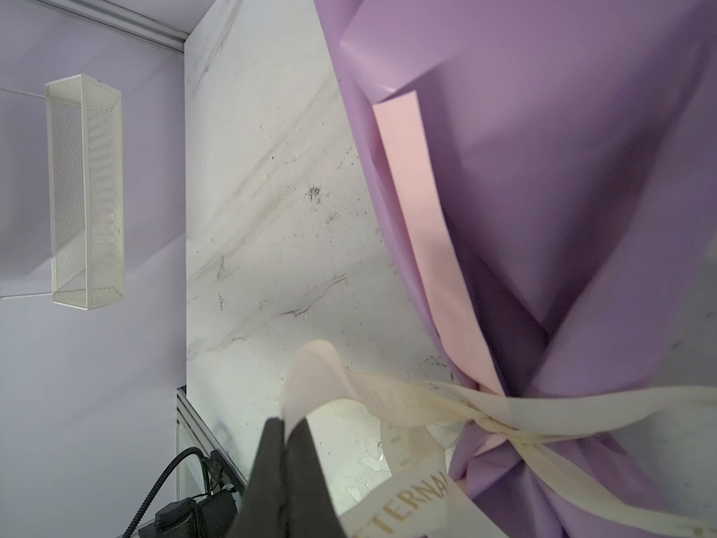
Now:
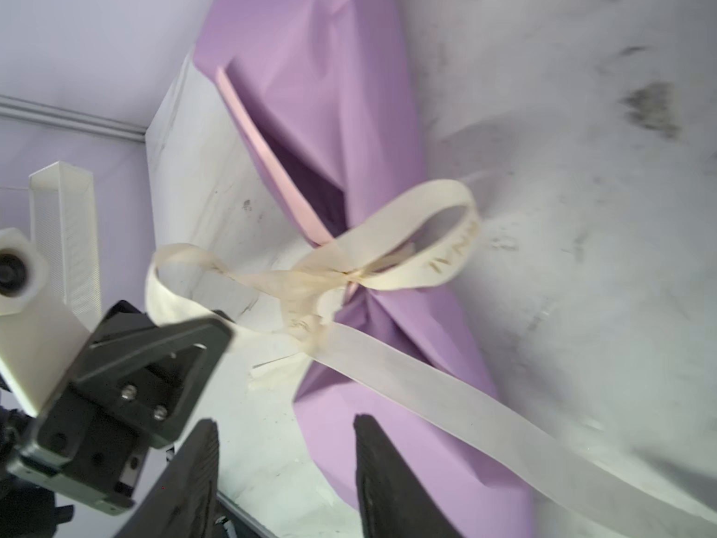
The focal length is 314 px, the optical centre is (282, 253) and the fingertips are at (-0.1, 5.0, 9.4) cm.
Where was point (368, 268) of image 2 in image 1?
[538, 437]
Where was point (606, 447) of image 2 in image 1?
out of view
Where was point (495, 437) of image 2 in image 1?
out of view
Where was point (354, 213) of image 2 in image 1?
[555, 375]
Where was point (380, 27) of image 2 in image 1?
out of view
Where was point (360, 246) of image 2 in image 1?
[543, 417]
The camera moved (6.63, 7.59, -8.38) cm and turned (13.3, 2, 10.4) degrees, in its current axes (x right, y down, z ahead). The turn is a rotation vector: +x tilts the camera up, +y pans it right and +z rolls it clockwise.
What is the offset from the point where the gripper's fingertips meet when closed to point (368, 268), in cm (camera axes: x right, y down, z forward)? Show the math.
Match in image 1: (538, 437)
Lens distortion: small
Corrected for the turn = (538, 437) rotated by (-13.3, -2, -10.4) degrees = (599, 484)
Disparity in x = 599 − 368 = 231 px
Pixels from centre = 599 − 282 = 317 px
Depth = (focal length × move right − pixels from centre × move ahead) ÷ disparity = (314 × 6.63 − 317 × (-8.38)) ÷ 231 = (2081.82 − (-2656.46)) ÷ 231 = 4738.28 ÷ 231 = 20.5 cm
Right of the camera = (x − centre x) × depth ÷ focal length = (368 − 282) × 20.5 ÷ 314 = 5.6 cm
Down from the camera = (y − centre y) × depth ÷ focal length = (268 − 253) × 20.5 ÷ 314 = 1.0 cm
Offset = (right, down, depth) − fingertips = (5.6, 1.0, 20.5) − (-0.1, 5.0, 9.4) = (5.7, -4.0, 11.1) cm
Is that point where the fingertips would close? no
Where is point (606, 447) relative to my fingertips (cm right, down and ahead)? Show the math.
Match in image 1: out of view, so can't triangulate
Depth ≈ 16.2 cm
Right of the camera ≈ 16.8 cm
Down from the camera ≈ 9.4 cm
Offset = (right, down, depth) − fingertips = (16.8, 9.4, 16.2) − (-0.1, 5.0, 9.4) = (16.9, 4.4, 6.8) cm
Is that point where the fingertips would close? no
